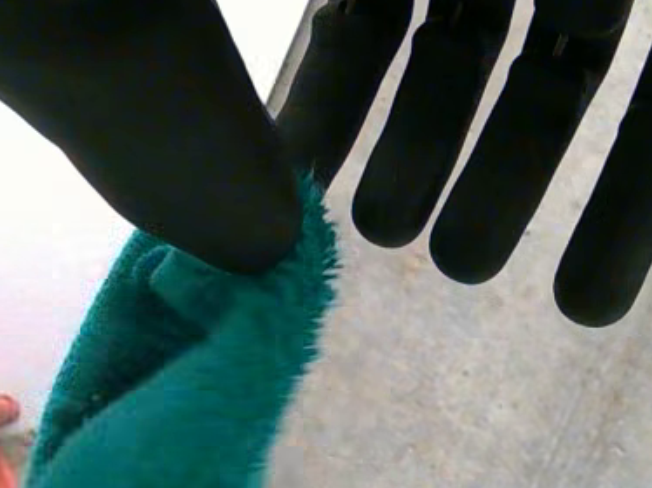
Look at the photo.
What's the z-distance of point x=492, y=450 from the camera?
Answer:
72.9 cm
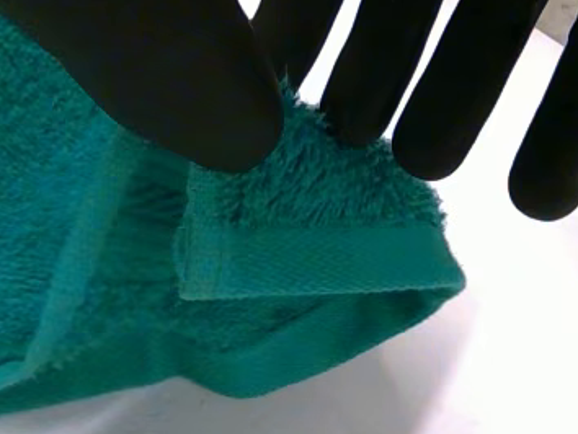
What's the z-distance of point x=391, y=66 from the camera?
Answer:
13.2 cm
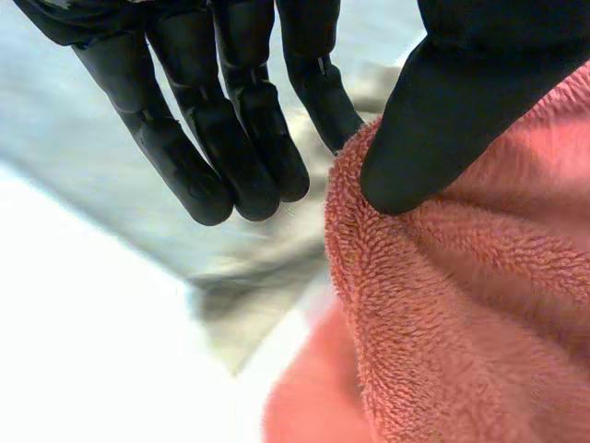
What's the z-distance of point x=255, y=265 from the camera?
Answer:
37.3 cm
